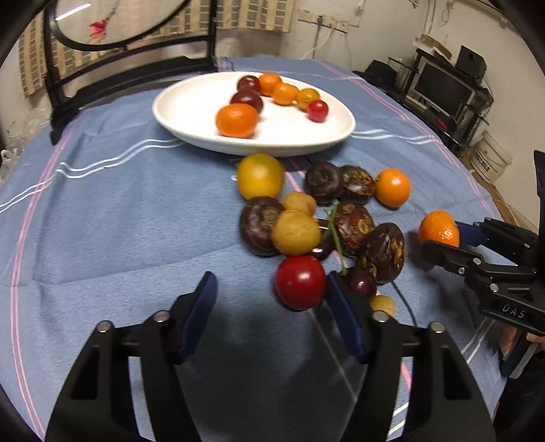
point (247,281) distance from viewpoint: 5.1 in.
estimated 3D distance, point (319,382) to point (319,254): 3.1 in.
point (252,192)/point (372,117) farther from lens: Point (372,117).
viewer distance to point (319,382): 3.7 in.
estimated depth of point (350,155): 8.9 in.
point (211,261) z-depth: 5.2 in.
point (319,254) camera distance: 4.8 in.
